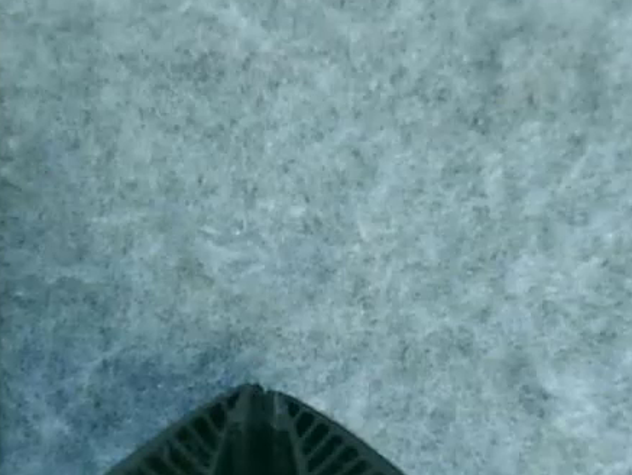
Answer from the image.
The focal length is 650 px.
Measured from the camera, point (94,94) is 159mm away.
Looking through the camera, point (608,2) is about 155mm away.
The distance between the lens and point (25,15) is 166mm.
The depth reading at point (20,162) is 156mm.
